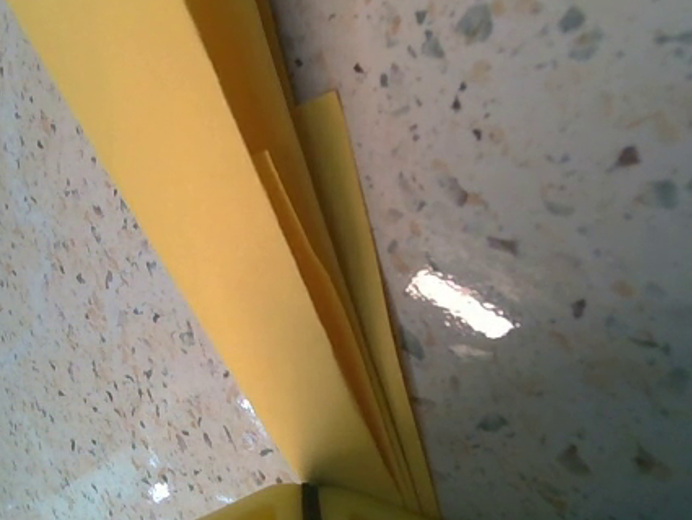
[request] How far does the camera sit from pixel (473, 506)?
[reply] 2.9 in.
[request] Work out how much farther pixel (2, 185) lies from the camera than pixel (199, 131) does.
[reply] 2.9 in.
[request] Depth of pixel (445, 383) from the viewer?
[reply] 2.9 in.
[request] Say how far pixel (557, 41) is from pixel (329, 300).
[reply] 1.5 in.
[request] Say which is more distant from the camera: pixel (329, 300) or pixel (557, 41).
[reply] Pixel (329, 300).
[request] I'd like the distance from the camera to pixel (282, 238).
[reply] 3.0 in.
